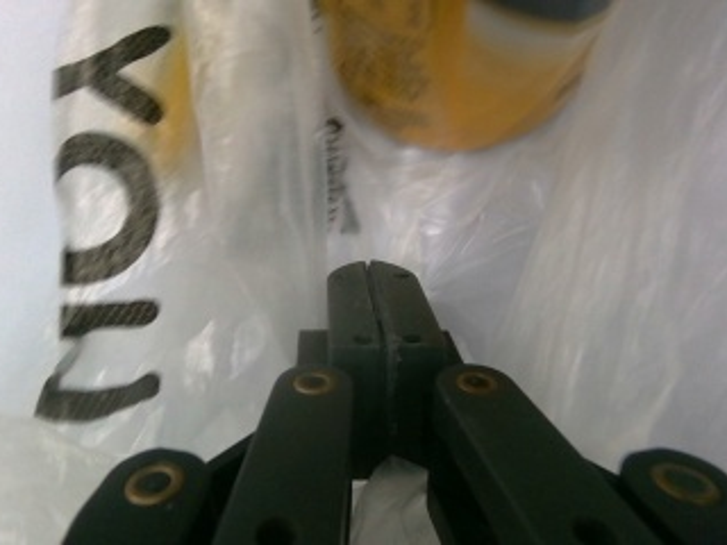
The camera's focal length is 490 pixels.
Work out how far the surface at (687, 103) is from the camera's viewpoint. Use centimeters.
9.4 centimeters
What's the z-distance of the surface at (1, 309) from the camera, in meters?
0.126 meters
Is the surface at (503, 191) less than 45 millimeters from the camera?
no
